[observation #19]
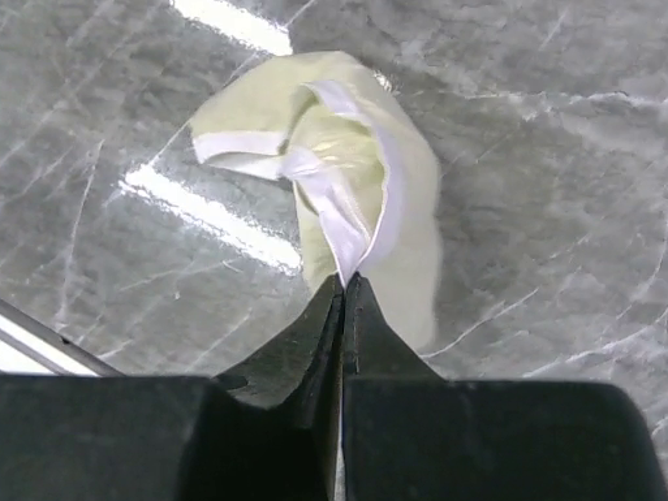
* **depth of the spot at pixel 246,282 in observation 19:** 35.8 cm
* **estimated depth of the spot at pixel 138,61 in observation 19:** 35.9 cm
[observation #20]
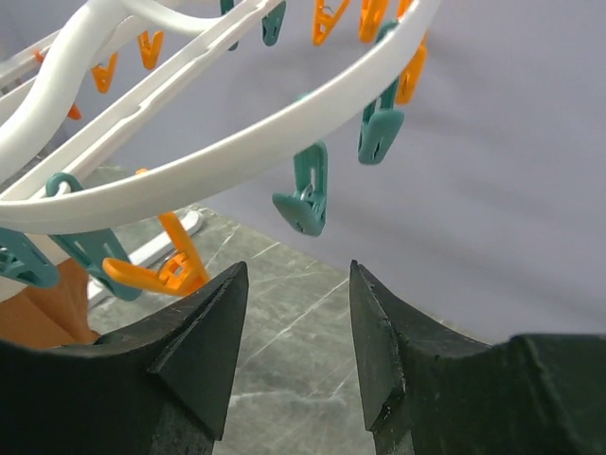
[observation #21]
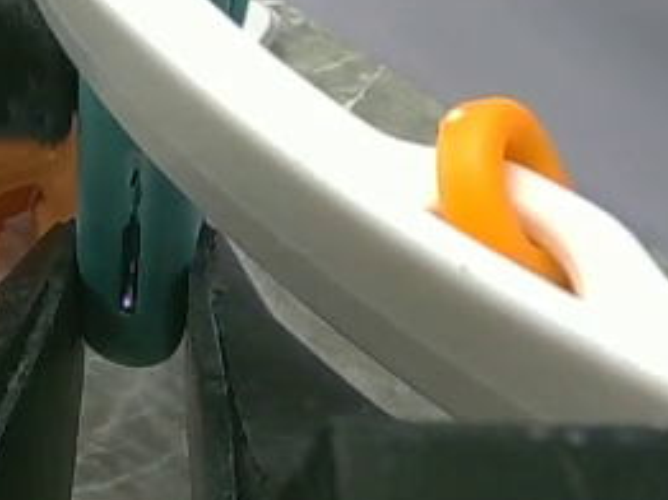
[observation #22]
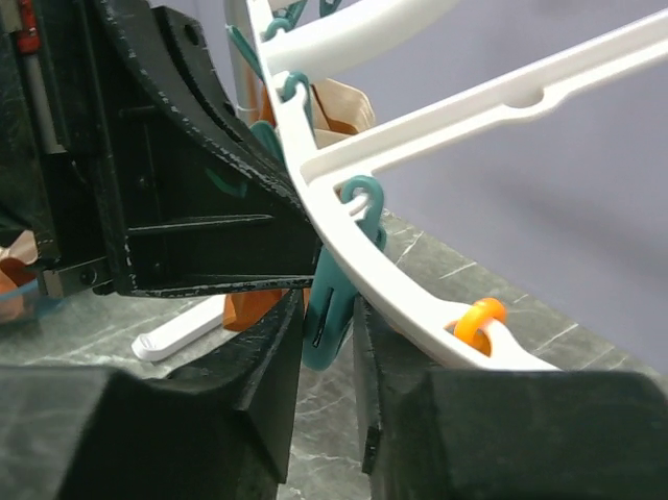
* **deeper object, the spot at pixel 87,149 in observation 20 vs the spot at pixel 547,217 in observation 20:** the spot at pixel 547,217 in observation 20
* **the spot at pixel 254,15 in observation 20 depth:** 24.8 cm
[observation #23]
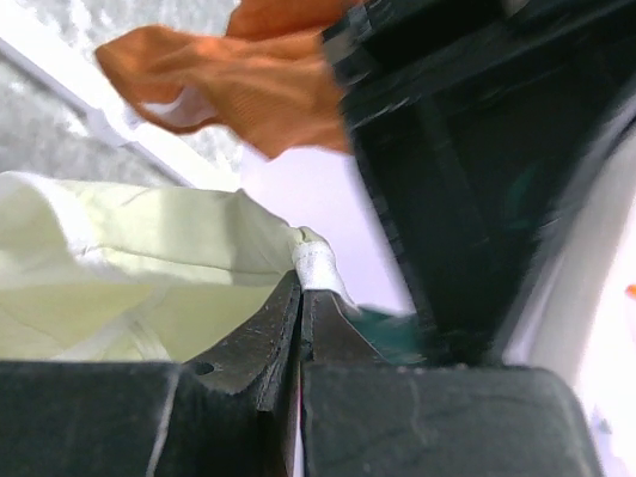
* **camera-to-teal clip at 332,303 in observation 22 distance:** 13.2 cm
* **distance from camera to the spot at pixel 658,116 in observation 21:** 54.8 cm
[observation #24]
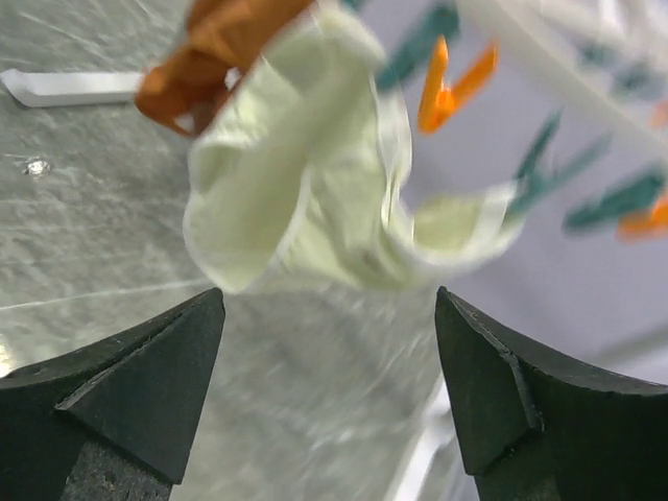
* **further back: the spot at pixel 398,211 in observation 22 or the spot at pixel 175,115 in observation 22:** the spot at pixel 398,211 in observation 22
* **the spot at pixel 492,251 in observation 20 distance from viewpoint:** 48.1 cm
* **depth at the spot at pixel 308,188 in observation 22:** 11.5 cm
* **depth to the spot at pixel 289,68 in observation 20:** 48.2 cm
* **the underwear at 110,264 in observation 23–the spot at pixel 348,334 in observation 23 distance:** 11.8 cm
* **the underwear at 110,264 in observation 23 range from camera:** 17.7 cm
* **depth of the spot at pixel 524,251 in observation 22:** 53.3 cm
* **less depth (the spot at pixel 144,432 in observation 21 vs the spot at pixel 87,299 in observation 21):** the spot at pixel 87,299 in observation 21
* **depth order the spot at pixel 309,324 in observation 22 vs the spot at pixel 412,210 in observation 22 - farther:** the spot at pixel 412,210 in observation 22
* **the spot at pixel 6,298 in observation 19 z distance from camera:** 40.6 cm
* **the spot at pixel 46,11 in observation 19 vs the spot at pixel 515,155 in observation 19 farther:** the spot at pixel 46,11 in observation 19
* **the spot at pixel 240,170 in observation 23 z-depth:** 66.0 cm
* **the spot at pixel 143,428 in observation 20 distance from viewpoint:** 6.5 cm
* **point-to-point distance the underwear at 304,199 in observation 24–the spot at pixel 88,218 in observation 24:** 26.5 cm
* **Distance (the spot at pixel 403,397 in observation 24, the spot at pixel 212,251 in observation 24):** 37.4 cm
